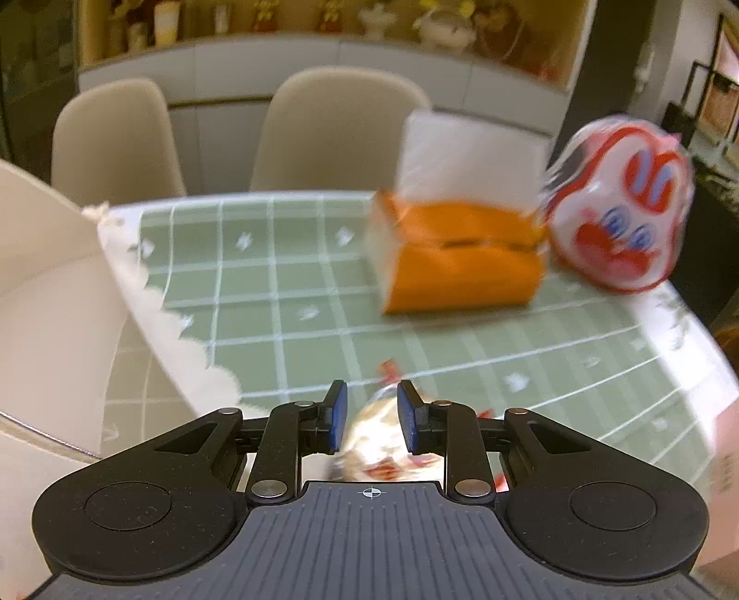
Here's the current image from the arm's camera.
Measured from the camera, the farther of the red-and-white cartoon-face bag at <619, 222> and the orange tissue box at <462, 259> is the red-and-white cartoon-face bag.
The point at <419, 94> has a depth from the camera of 68.4 centimetres.
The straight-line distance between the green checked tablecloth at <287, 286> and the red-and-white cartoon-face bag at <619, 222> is 34.9 centimetres.
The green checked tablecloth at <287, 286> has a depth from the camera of 28.6 centimetres.
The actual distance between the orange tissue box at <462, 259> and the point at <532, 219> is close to 9.1 centimetres.
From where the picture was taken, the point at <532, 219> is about 27.9 centimetres away.
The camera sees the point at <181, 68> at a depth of 69.1 centimetres.
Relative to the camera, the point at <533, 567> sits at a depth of 3.7 centimetres.
